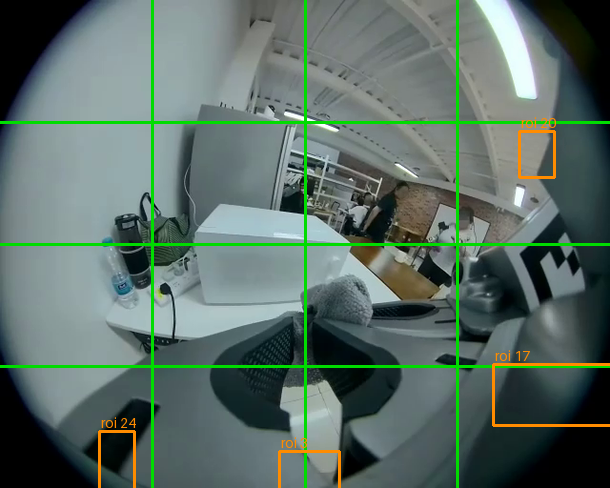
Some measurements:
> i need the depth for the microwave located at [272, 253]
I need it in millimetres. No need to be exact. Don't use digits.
Three hundred forty-six millimetres
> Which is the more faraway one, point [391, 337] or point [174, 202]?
Point [174, 202]
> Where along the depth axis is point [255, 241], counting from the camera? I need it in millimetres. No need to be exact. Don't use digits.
Three hundred nineteen millimetres
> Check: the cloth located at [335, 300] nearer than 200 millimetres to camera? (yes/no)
Yes
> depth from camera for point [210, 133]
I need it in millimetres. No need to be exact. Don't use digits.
Five hundred sixty-eight millimetres
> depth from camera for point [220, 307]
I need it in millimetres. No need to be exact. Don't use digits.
Three hundred forty-two millimetres
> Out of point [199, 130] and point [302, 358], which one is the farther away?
Point [199, 130]
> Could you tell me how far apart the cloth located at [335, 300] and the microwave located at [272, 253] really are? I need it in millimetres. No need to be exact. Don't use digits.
Two hundred sixty-nine millimetres
